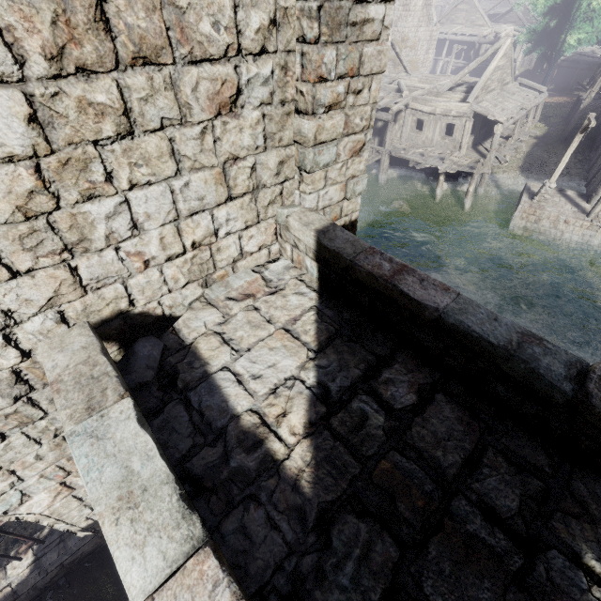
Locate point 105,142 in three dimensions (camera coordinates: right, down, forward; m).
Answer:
(-1.73, -1.41, 2.67)

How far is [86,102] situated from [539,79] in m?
52.9

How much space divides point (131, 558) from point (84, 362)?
1664 millimetres

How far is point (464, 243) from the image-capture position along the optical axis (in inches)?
730

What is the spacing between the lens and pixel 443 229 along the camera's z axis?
19750 mm

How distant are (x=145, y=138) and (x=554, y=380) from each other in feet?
14.0

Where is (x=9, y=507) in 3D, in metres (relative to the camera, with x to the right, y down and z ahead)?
(-4.08, 2.91, 4.22)

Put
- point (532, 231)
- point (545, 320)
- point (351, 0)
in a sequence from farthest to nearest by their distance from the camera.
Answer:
point (532, 231), point (545, 320), point (351, 0)

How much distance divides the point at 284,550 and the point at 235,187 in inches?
147

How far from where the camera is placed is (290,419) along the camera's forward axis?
306 centimetres

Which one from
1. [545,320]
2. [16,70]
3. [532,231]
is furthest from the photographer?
[532,231]

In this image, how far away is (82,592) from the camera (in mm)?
5820

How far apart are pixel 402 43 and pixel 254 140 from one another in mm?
41519

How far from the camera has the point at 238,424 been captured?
3.02m

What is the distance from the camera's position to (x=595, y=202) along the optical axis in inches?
722

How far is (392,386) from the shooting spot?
10.9 feet

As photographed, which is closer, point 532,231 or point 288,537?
point 288,537

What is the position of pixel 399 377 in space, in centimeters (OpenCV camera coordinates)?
(112, 87, 341)

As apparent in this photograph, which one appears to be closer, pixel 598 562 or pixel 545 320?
pixel 598 562

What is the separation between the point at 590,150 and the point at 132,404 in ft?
115

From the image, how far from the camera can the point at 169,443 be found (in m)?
2.89

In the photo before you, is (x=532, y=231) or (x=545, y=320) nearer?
(x=545, y=320)

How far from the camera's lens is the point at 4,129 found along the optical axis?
2227 mm
